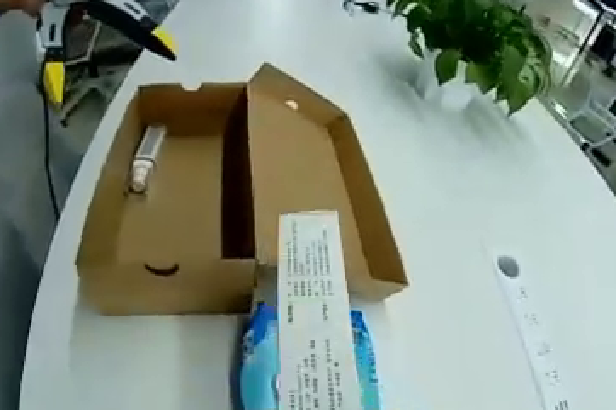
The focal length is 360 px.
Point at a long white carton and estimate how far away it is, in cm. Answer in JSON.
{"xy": [313, 351], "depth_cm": 12.4}
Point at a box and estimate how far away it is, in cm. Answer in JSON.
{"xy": [230, 198], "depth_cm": 42.2}
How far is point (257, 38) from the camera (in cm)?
75.0
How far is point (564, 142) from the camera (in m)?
0.82
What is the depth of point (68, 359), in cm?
27.1
